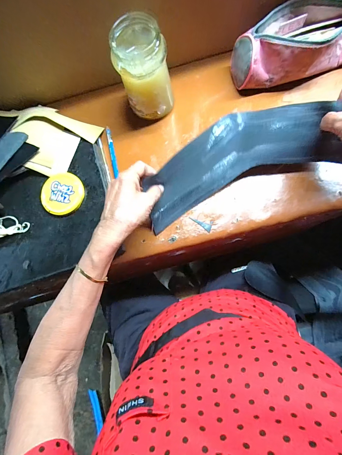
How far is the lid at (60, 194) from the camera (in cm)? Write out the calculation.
Opposite edges: (40, 194), (85, 194)
Actual size ≈ 7.4 cm
Size in pixels = 85 − 40 = 45 px
Focal length ≈ 240 px
Depth = focal length × actual size ÷ size in pixels = 240 × 7.4 ÷ 45 = 39.5 cm
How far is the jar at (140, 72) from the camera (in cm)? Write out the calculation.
Opposite edges: (134, 11), (148, 120)
Actual size ≈ 17.1 cm
Size in pixels = √((148 − 134)² + (120 − 11)²) = 110 px
Depth = focal length × actual size ÷ size in pixels = 240 × 17.1 ÷ 110 = 37.3 cm
